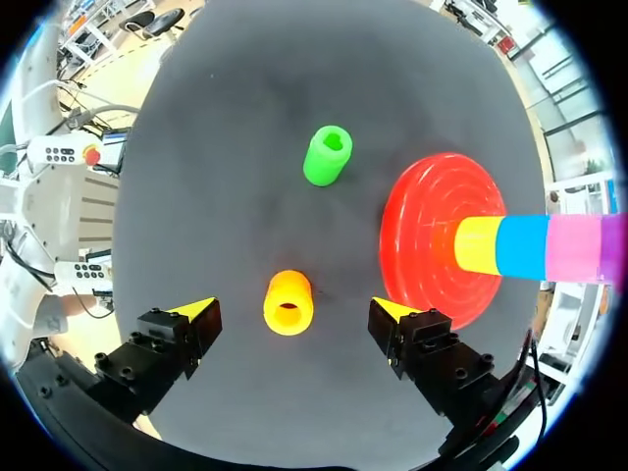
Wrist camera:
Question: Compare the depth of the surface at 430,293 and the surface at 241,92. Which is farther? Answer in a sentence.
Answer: It would be the surface at 241,92.

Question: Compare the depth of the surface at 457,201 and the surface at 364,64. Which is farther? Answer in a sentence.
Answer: It would be the surface at 364,64.

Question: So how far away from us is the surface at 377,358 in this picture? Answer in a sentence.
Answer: I'd say 15.5 centimeters.

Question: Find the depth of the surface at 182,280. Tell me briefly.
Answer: 15.5 centimeters from the camera.

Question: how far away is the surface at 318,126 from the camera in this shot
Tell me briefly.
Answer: 15.8 centimeters.

